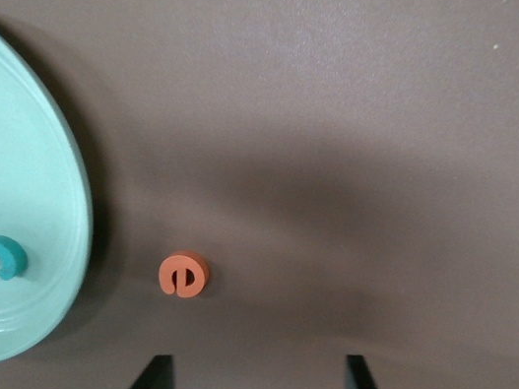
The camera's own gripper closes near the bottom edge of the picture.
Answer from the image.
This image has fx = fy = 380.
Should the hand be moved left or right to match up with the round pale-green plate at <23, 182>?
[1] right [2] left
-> [2] left
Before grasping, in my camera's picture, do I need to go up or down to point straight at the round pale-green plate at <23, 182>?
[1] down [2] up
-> [2] up
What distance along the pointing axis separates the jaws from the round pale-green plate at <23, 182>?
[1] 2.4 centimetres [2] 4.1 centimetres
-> [2] 4.1 centimetres
